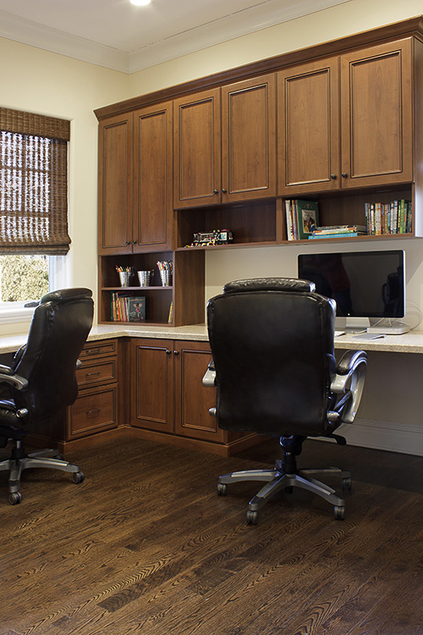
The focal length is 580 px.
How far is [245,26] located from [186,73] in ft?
2.08

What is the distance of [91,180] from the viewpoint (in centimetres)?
471

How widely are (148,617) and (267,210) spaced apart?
288cm

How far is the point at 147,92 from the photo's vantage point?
489cm

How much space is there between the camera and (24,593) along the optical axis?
204 centimetres

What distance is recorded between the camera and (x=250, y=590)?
2059 millimetres

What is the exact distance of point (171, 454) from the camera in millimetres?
3693

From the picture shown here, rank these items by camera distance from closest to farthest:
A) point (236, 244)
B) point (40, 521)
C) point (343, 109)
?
point (40, 521)
point (343, 109)
point (236, 244)

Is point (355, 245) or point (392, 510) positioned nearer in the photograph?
point (392, 510)

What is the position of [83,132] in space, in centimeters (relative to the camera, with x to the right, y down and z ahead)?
(-102, -147, 461)

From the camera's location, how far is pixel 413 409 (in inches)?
143

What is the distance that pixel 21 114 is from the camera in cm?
420

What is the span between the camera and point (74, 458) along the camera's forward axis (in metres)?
3.59

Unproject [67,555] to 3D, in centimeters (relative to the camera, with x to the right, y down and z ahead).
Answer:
(-58, 96, 233)

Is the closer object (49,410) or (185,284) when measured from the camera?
(49,410)

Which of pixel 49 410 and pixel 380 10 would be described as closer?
pixel 49 410

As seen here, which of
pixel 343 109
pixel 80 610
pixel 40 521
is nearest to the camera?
pixel 80 610

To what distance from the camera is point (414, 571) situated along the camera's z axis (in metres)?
2.17

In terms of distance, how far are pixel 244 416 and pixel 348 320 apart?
1.39m

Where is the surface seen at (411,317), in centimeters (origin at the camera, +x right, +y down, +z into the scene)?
(123, 0, 356)

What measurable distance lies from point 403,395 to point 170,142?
2402mm

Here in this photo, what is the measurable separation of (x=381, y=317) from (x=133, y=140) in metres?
2.37

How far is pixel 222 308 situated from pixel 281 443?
80 centimetres
